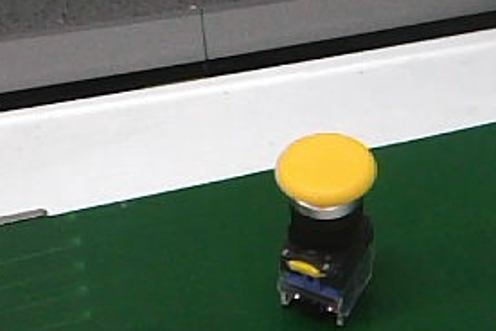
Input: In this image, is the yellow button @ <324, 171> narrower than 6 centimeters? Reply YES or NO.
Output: YES.
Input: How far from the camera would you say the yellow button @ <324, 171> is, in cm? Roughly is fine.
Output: 31 centimeters.
